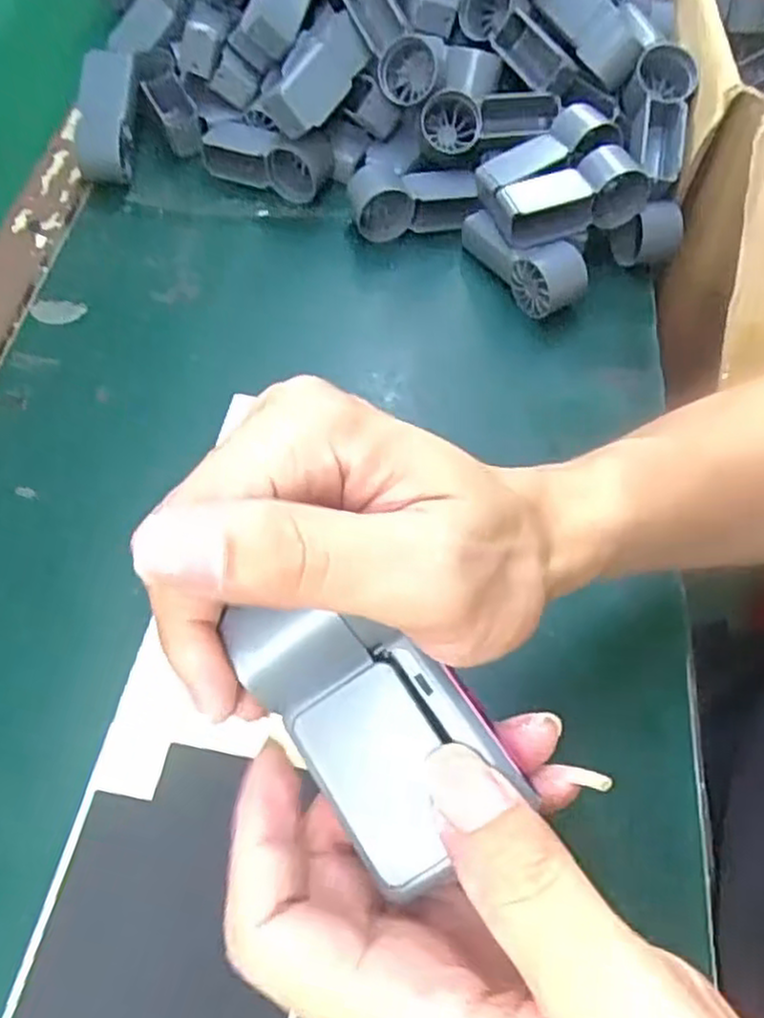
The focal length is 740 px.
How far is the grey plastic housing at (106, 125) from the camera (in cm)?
51.4
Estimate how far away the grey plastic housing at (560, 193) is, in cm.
46.7
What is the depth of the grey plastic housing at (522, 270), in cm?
47.7
